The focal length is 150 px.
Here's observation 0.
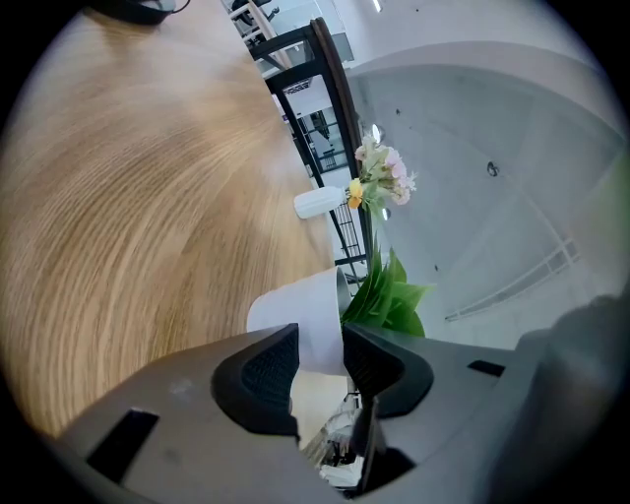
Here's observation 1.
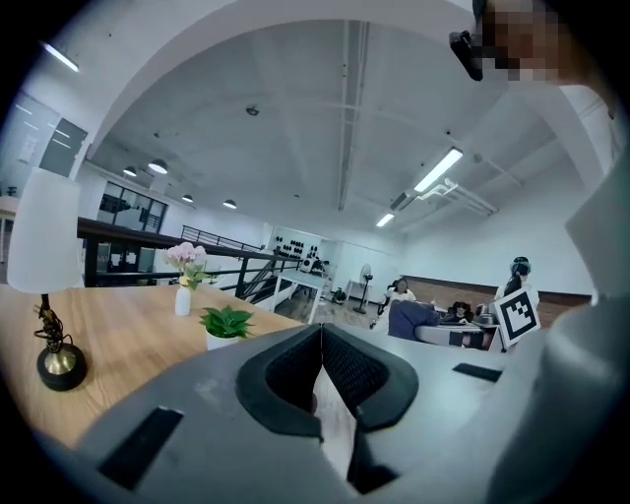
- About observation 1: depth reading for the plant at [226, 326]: 345 mm
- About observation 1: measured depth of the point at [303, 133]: 2468 mm
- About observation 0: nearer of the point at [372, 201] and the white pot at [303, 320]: the white pot at [303, 320]
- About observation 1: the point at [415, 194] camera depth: 2378 mm
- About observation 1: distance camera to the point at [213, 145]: 3092 mm
